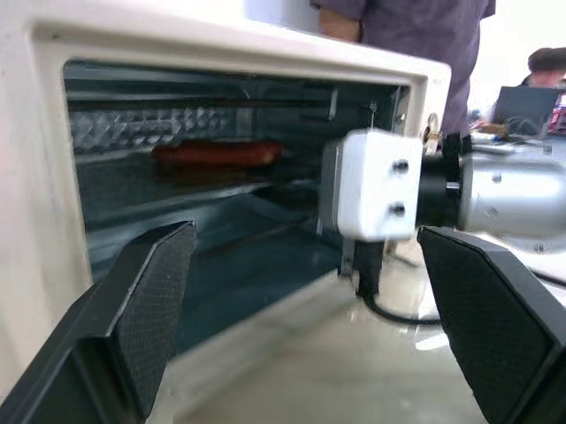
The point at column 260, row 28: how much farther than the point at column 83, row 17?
approximately 4.3 centimetres
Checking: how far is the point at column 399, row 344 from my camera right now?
approximately 25.8 centimetres
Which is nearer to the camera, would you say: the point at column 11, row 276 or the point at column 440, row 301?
the point at column 440, row 301
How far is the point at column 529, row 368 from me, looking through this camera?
approximately 6.1 centimetres
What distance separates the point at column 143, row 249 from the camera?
approximately 7.5 centimetres
